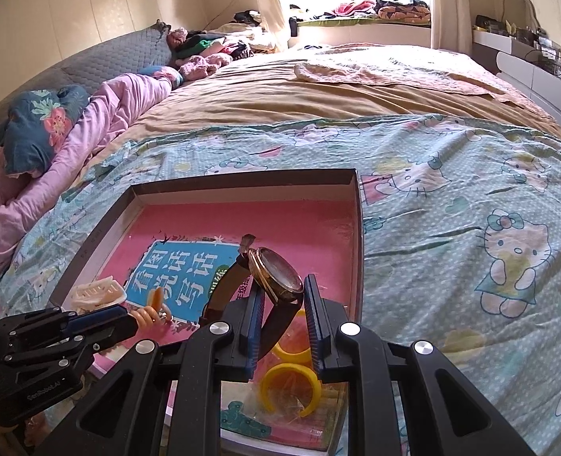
The straight-line distance between the spot at pixel x=425, y=225 and the wristwatch at x=278, y=274 is 158 mm.
Comparing the spot at pixel x=107, y=251 with the wristwatch at x=278, y=274, the nearer to the camera is the wristwatch at x=278, y=274.
Given the spot at pixel x=372, y=389 and the spot at pixel x=371, y=128, the farther one from the lens is the spot at pixel x=371, y=128.
The distance separating the spot at pixel x=372, y=389 and the spot at pixel x=397, y=327 is roughly 112 mm.
The camera sees the spot at pixel x=259, y=261 at a depth of 112 mm.
The nearer to the camera, of the spot at pixel x=364, y=96 and the spot at pixel x=425, y=225, is the spot at pixel x=425, y=225.
As the crow flies, the spot at pixel x=259, y=261 to the spot at pixel x=364, y=96 is 485 mm.
